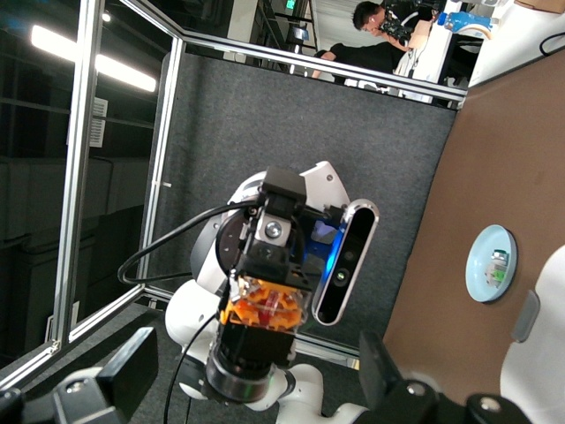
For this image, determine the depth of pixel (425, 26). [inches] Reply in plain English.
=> The distance between the lens and pixel (425, 26) is 96.4 inches.
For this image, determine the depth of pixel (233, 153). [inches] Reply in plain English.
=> The distance between the lens and pixel (233, 153) is 62.0 inches.
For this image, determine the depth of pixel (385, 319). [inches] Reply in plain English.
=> The distance between the lens and pixel (385, 319) is 61.0 inches.
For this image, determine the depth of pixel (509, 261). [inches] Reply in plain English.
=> The distance between the lens and pixel (509, 261) is 28.5 inches.
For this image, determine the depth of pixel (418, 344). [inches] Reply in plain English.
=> The distance between the lens and pixel (418, 344) is 44.4 inches.
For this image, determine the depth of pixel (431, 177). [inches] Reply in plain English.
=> The distance between the lens and pixel (431, 177) is 55.8 inches.
